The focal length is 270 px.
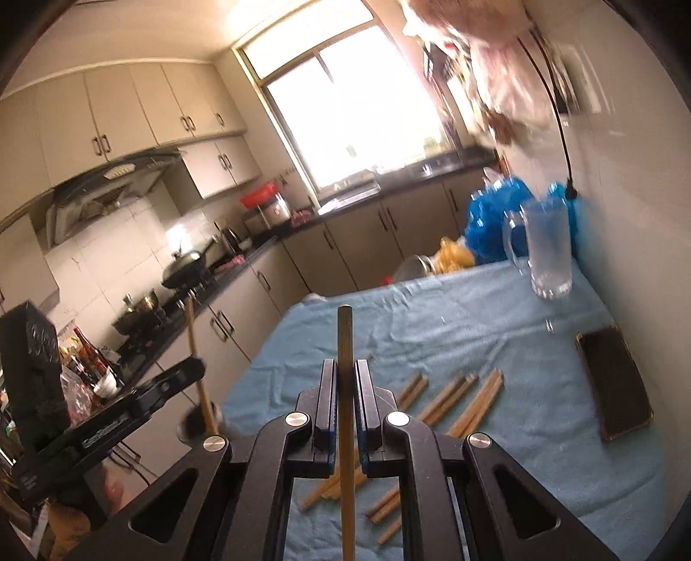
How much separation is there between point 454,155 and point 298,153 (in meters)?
1.251

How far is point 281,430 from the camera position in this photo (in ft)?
0.232

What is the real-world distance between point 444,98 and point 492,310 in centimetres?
155.5

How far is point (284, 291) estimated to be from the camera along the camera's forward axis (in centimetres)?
168.7

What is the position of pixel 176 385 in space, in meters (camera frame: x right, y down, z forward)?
(-0.115, 0.061, 0.153)

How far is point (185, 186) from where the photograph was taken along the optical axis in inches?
57.41

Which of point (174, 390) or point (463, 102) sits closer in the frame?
point (174, 390)

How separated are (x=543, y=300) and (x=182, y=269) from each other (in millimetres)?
1491

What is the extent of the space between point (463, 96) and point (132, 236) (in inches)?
82.90

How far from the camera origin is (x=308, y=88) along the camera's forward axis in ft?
5.323

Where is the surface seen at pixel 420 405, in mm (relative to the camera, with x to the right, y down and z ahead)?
(104, 139, 312)

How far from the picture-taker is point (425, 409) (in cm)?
30.2

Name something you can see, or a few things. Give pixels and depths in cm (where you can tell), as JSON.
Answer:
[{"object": "glass mug", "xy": [546, 255]}, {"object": "holder", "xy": [194, 421], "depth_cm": 32.6}, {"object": "black phone", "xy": [613, 381]}]

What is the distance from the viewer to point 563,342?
265 millimetres

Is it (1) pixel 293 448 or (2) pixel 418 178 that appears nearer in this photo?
(1) pixel 293 448

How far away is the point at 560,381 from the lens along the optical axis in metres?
0.226

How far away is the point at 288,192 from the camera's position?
2.093 meters

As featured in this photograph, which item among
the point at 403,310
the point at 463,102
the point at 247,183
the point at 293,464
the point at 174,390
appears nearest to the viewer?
the point at 293,464
